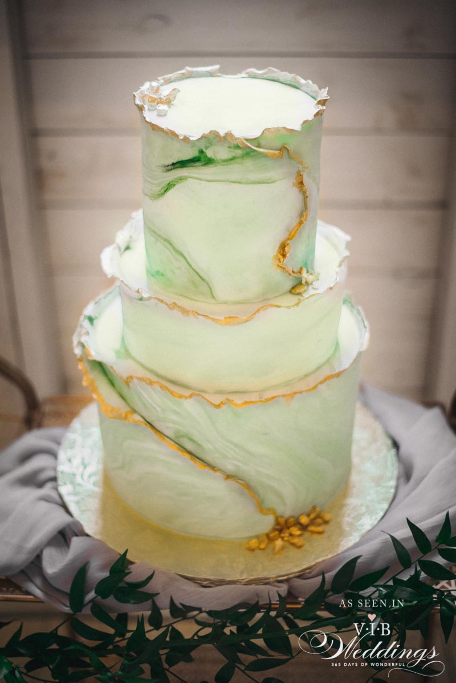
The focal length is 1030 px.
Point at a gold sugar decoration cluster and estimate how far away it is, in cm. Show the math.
Location: (291, 531)
Opposite edges: (247, 548), (329, 515)
Apparent size = sqrt((329 - 247)^2 + (548 - 515)^2) = 88 px
Real size ≈ 8.6 cm
Distance from the camera = focal length * real size / apparent size = 1030 * 8.6 / 88 = 100.7 cm
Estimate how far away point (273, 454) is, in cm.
95.5
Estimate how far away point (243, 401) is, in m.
0.926
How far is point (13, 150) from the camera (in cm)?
122.7
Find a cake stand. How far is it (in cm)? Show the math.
Location: (223, 553)
Opposite edges: (68, 507), (382, 512)
Apparent size = sqrt((382 - 68)^2 + (512 - 507)^2) = 314 px
Real size ≈ 31.1 cm
Distance from the camera = focal length * real size / apparent size = 1030 * 31.1 / 314 = 102.0 cm
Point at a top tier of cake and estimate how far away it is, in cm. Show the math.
Location: (231, 184)
Opposite edges: (227, 302), (231, 77)
Apparent size = sqrt((231 - 227)^2 + (302 - 77)^2) = 225 px
Real size ≈ 19.5 cm
Distance from the camera = focal length * real size / apparent size = 1030 * 19.5 / 225 = 89.3 cm
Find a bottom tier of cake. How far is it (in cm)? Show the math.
Location: (221, 434)
Opposite edges: (102, 418), (350, 455)
Apparent size = sqrt((350 - 102)^2 + (455 - 418)^2) = 251 px
Real size ≈ 23.7 cm
Distance from the camera = focal length * real size / apparent size = 1030 * 23.7 / 251 = 97.3 cm
